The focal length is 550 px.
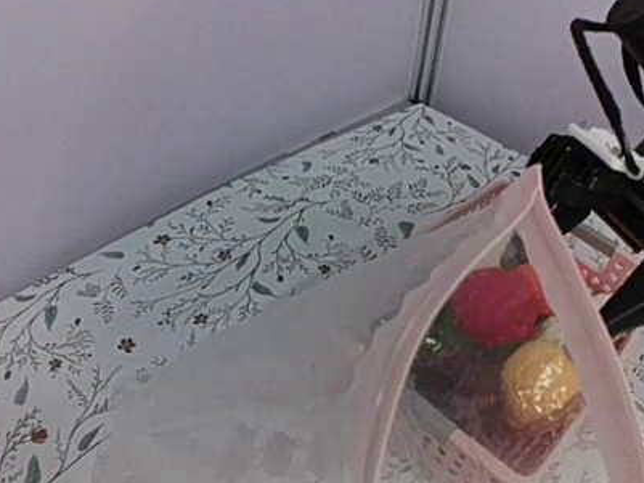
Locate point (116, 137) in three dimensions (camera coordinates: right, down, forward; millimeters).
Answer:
(-214, -110, 540)

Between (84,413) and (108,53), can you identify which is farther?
(108,53)

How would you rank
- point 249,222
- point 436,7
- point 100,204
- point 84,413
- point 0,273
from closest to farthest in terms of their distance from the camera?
point 84,413 → point 0,273 → point 100,204 → point 249,222 → point 436,7

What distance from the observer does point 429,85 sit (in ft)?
2.96

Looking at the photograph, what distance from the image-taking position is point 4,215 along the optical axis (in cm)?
48.0

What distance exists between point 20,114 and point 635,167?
0.49 m

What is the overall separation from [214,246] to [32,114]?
0.24 metres

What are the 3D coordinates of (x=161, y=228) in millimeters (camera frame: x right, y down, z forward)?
(-181, -16, 601)

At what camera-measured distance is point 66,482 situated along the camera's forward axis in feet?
1.21

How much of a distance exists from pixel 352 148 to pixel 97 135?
1.162ft

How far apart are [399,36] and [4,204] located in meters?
0.61

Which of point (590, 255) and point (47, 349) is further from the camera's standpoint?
point (590, 255)

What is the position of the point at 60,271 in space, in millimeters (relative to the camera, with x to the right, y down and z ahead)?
(-281, 29, 542)

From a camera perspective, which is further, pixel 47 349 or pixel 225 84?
pixel 225 84

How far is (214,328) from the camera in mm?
498

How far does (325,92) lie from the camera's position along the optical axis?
2.464 ft

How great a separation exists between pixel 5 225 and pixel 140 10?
0.25 metres

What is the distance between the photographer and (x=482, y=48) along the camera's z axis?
805mm

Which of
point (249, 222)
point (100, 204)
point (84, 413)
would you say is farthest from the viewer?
point (249, 222)

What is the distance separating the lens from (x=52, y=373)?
1.463ft

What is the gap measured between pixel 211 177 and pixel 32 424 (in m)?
0.37

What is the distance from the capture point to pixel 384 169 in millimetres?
713

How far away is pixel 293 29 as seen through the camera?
0.65m
